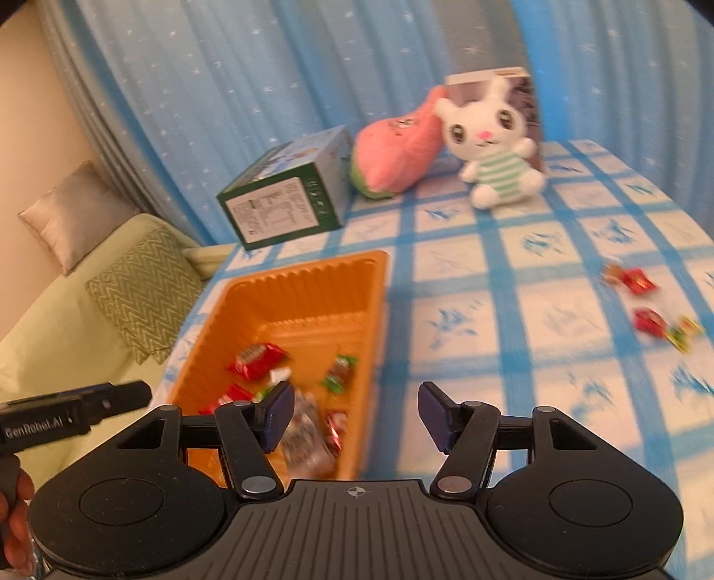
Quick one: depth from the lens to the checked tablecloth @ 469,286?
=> Its depth is about 14.1 in.
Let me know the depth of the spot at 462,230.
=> Around 17.2 in.
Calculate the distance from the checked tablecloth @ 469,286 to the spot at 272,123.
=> About 30.0 in, straight-line.
